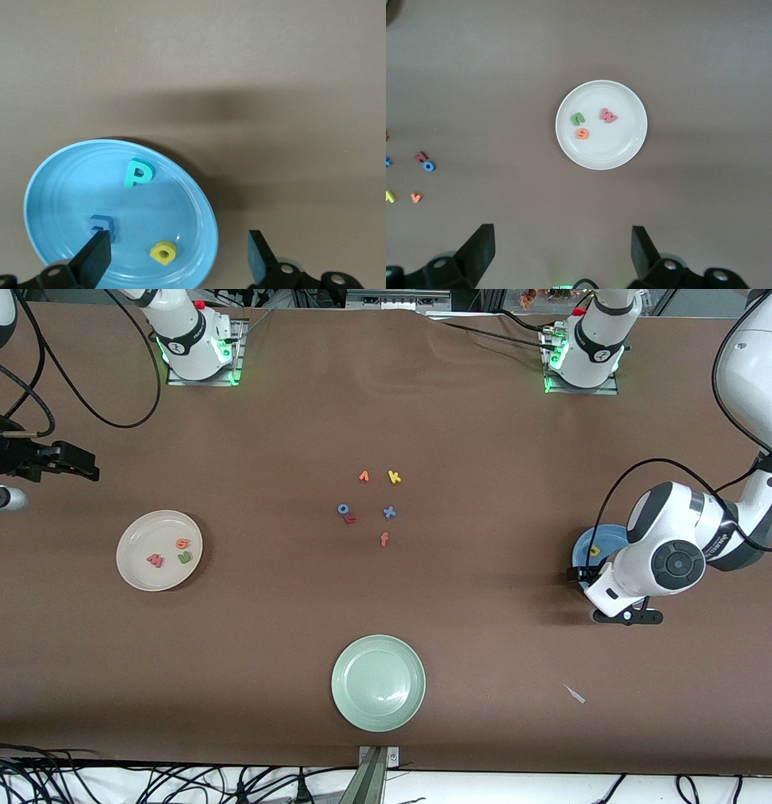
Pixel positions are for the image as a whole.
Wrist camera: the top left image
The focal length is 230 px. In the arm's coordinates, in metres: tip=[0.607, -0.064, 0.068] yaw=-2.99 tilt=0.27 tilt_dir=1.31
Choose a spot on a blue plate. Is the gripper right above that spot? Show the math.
Blue plate: at (67, 174)
Going straight down, the gripper lands at: (190, 191)
Offset right in the image ~ -0.126 m
Offset up in the image ~ 0.012 m
Image right, in the arm's axes = (cos(yaw), sin(yaw)) = (cos(-2.99), sin(-2.99)) = (-0.989, -0.151)
Image up, in the arm's axes = (-sin(yaw), cos(yaw)) = (0.151, -0.989)
Move = offset right * image right + offset up * image up = -0.126 * (-0.989, -0.151) + 0.012 * (0.151, -0.989) = (0.126, 0.007) m
New position = tip + move = (0.607, -0.064) + (0.126, 0.007) = (0.733, -0.057) m
Length of the move = sqrt(0.126**2 + 0.007**2) = 0.126 m
Lined up (within 0.02 m)? 0.126 >= 0.02, so no
